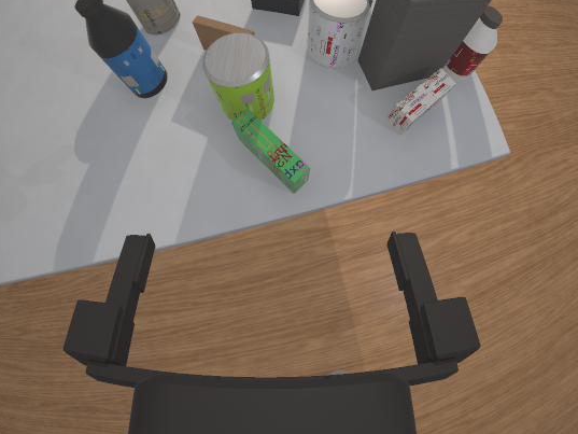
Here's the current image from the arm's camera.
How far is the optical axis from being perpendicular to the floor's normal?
83 deg
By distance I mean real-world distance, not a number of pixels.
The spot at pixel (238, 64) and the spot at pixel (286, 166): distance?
5 inches
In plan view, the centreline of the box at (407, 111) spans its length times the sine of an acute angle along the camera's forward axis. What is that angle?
39 deg
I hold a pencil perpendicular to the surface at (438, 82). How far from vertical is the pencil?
0 deg
